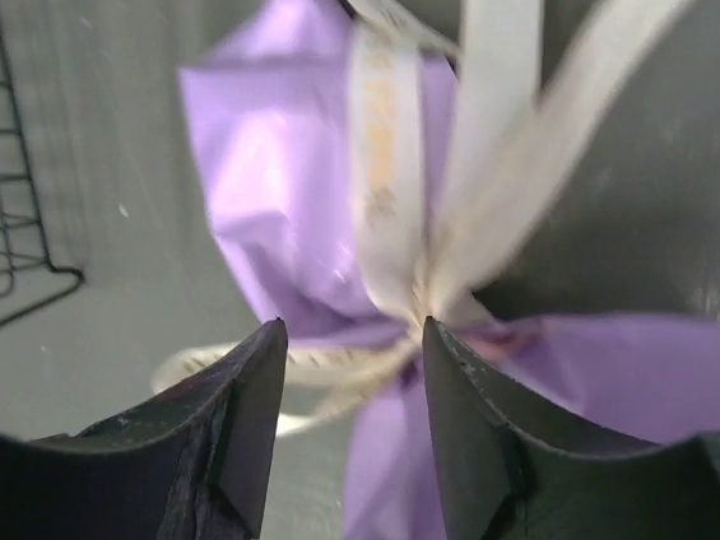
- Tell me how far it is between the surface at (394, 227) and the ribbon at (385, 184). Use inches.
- 0.6 in.
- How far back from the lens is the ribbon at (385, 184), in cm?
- 17.1 cm.
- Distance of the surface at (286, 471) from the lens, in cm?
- 30.6 cm.
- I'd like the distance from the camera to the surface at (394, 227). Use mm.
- 174 mm.
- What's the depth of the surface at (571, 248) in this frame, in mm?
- 200 mm.
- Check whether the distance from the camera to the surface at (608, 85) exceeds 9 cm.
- Yes.
